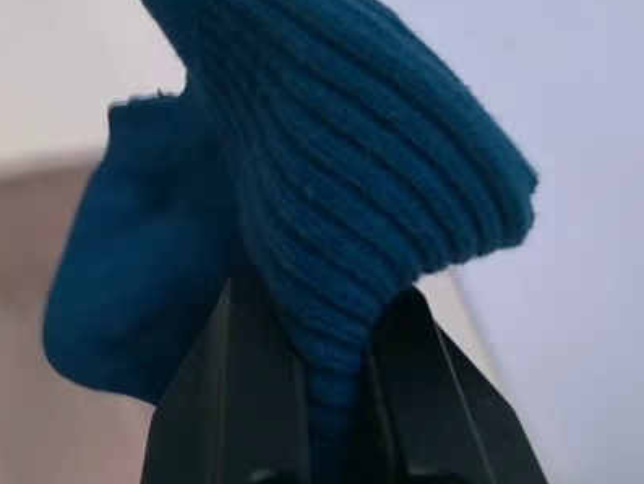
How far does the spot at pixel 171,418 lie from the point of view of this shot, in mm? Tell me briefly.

60 mm.

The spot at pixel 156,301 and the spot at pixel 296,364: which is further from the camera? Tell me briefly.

Farther: the spot at pixel 156,301

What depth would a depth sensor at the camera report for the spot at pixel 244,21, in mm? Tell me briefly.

About 71 mm from the camera.

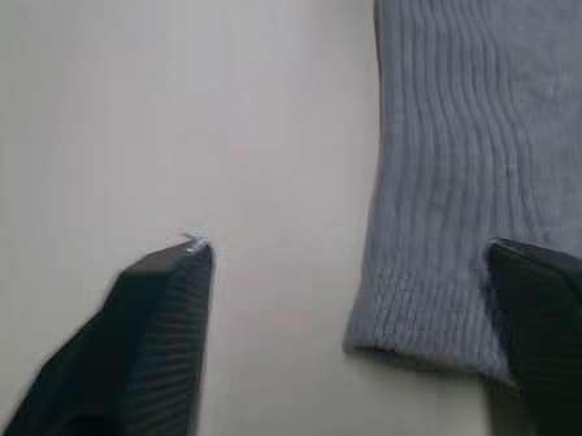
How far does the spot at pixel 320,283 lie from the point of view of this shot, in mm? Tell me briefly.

109 mm.

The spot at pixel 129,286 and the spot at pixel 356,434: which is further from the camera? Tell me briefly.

Farther: the spot at pixel 356,434

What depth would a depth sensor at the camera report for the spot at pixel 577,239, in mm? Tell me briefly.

About 112 mm from the camera.

